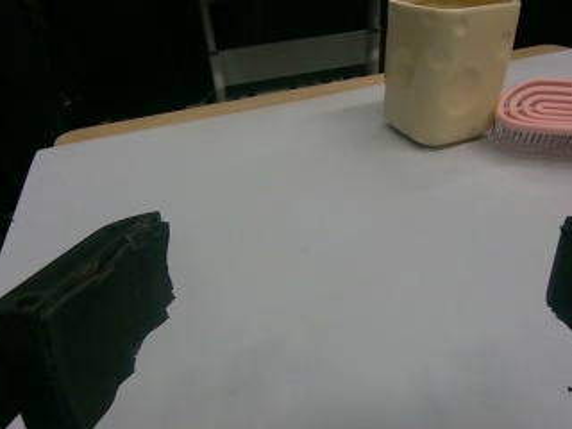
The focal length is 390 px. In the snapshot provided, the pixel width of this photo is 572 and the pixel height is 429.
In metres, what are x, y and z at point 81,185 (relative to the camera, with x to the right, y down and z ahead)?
(-0.163, -0.024, 0.327)

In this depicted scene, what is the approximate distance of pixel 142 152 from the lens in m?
0.365

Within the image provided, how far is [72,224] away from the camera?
0.926 feet

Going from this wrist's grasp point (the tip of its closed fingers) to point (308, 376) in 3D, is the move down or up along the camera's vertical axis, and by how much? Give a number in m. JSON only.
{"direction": "down", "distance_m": 0.064}

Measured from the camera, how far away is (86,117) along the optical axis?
159.4 cm

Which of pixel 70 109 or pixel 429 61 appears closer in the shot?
pixel 429 61

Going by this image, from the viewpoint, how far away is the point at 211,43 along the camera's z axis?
5.241 feet

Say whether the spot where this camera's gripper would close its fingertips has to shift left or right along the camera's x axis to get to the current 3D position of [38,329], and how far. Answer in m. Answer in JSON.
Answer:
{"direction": "left", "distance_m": 0.054}

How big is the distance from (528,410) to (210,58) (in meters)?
1.694

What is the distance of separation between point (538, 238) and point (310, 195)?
0.153 m

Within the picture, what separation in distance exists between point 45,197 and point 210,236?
14.9 centimetres

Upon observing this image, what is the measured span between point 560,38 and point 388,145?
103.1 cm

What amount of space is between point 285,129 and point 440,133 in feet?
0.486

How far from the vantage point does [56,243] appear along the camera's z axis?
10.44 inches

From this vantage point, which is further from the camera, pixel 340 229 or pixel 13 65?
pixel 13 65

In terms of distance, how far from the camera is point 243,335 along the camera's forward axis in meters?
0.192

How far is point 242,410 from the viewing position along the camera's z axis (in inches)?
6.35

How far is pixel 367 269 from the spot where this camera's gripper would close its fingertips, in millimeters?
113

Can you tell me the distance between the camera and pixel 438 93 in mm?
295

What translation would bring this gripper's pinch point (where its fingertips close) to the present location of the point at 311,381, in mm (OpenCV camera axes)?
(-9, 65, 56)

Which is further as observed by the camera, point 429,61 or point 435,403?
point 429,61

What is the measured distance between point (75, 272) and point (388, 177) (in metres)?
0.260

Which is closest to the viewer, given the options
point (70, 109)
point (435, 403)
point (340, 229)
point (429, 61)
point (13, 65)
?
point (435, 403)

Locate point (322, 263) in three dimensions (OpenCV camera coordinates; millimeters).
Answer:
(22, 29, 227)

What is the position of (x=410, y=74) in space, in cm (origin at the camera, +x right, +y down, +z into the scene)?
(10.2, -11.5, 30.8)

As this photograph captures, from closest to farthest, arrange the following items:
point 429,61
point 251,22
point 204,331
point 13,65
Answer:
1. point 204,331
2. point 429,61
3. point 13,65
4. point 251,22

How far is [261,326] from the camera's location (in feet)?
0.640
